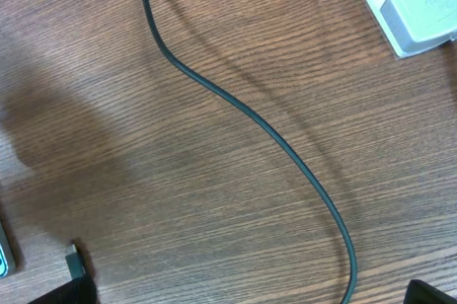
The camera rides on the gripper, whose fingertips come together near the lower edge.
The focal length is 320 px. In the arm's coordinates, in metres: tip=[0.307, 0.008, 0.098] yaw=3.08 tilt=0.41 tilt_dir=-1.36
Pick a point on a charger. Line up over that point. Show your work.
Charger: at (422, 24)
Spot straight below the gripper: (271, 226)
Gap right in the image ≈ 0.080 m
Gap up in the image ≈ 0.112 m
Image right, in the arm's axes = (cos(yaw), sin(yaw)) = (cos(3.08), sin(3.08)) = (-0.998, 0.062)
Image up, in the arm's axes = (-sin(yaw), cos(yaw)) = (-0.062, -0.998)
Move = gap right × image right + gap up × image up = 0.080 × (-0.998, 0.062) + 0.112 × (-0.062, -0.998) = (-0.087, -0.107) m
Goal = tip + move = (0.307, 0.008) + (-0.087, -0.107) = (0.220, -0.099) m
Length of the move = √((-0.087)² + (-0.107)²) = 0.138 m
Lined up to begin with (within 0.02 m)? 0.138 ≥ 0.02, so no
